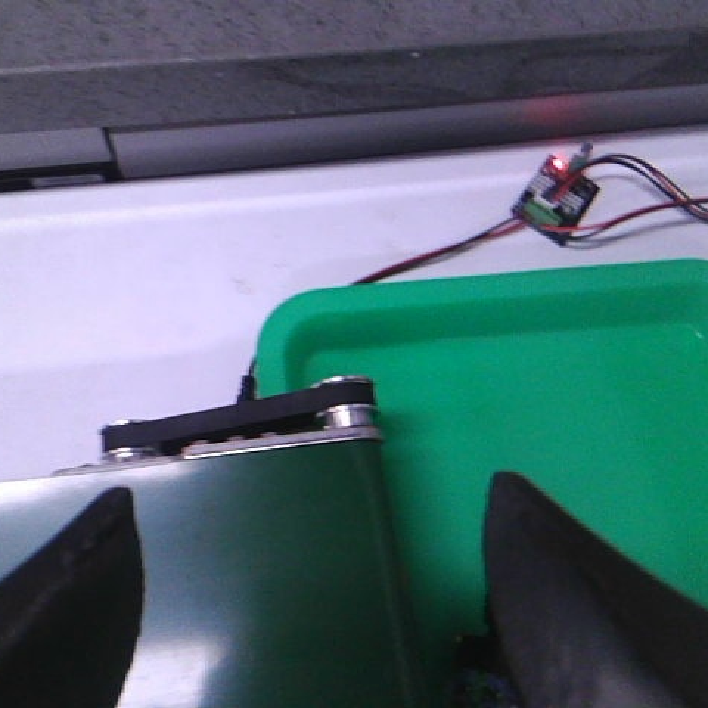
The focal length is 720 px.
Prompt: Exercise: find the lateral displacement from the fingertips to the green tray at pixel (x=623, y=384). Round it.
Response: right: 16 cm

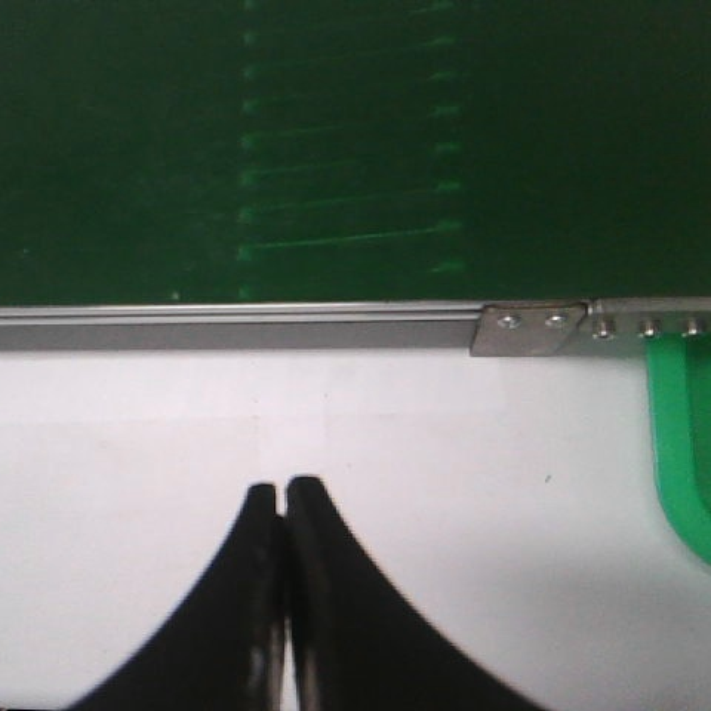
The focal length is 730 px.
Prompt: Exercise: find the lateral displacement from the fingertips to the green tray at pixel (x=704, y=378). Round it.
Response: right: 17 cm

